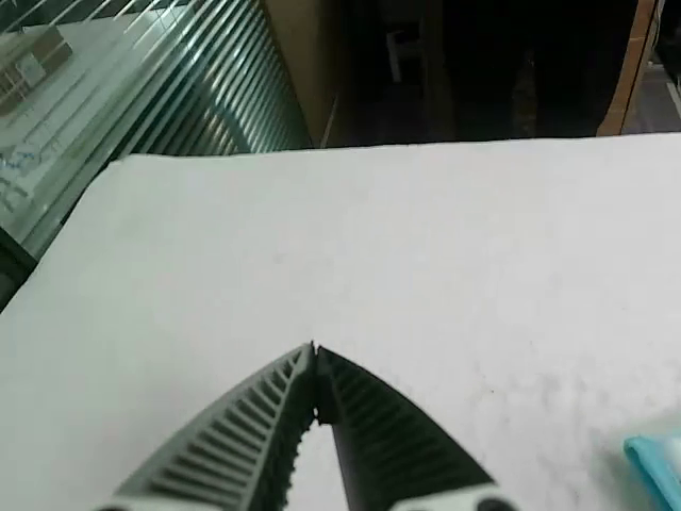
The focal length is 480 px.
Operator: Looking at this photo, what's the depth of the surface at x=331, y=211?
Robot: 48.0 cm.
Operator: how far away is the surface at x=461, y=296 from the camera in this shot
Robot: 38.8 cm.
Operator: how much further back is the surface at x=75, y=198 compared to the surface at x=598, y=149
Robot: 19.4 cm.
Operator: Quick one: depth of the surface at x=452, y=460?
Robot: 8.9 cm.
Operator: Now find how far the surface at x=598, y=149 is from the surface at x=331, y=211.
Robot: 25.9 cm.
